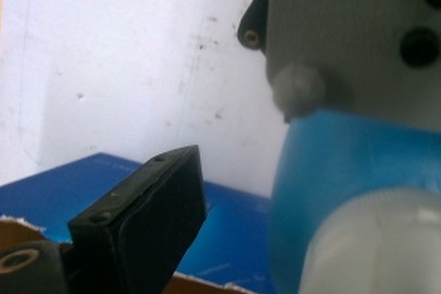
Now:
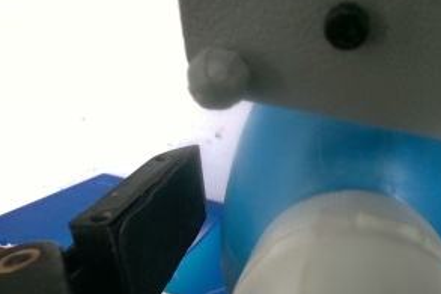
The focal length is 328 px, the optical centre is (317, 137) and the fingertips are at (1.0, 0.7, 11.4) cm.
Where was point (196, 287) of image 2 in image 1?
[196, 264]
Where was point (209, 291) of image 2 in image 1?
[209, 268]
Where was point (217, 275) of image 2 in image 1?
[217, 253]
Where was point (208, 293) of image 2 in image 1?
[207, 270]
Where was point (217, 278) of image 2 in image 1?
[217, 255]
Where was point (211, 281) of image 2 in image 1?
[211, 258]
